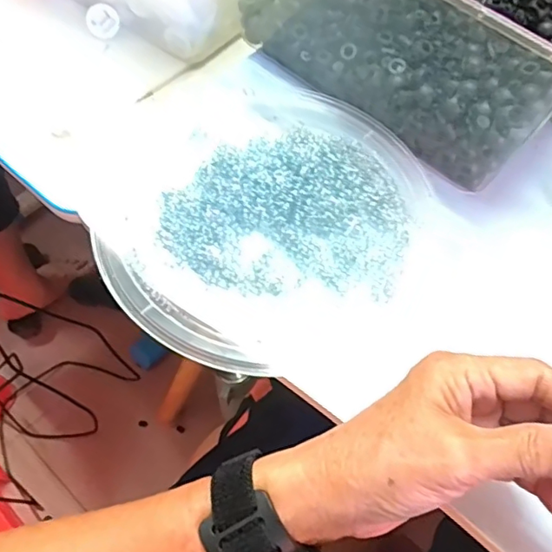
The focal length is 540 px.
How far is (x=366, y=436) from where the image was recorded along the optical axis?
0.241 meters

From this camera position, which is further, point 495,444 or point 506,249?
point 506,249

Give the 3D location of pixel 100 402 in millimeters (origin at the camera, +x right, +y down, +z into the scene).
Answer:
(-338, 243, 1038)

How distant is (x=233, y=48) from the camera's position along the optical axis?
56.7cm

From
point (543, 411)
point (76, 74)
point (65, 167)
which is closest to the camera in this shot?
point (543, 411)

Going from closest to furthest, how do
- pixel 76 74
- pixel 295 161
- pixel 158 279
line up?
pixel 158 279 < pixel 295 161 < pixel 76 74

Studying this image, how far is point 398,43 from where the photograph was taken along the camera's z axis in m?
0.437

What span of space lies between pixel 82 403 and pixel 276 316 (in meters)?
0.811

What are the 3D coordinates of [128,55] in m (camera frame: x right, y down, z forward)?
(-0.155, -0.233, 0.568)

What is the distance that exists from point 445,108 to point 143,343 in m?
0.826

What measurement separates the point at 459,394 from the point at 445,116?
0.710ft

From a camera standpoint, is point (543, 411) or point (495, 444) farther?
point (543, 411)

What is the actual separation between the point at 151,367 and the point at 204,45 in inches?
26.63

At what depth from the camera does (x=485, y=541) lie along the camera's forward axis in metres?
0.298

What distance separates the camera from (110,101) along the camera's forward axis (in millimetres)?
545

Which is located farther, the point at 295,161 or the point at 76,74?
the point at 76,74

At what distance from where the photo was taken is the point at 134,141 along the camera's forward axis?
520 mm

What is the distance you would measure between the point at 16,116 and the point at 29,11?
0.191m

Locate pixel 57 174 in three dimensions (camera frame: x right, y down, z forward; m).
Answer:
(-0.198, -0.093, 0.490)

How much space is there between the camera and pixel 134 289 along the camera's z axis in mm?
346

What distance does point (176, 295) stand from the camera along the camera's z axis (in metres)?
0.355

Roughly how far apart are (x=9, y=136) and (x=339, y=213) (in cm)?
33.0

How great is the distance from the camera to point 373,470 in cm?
23.3
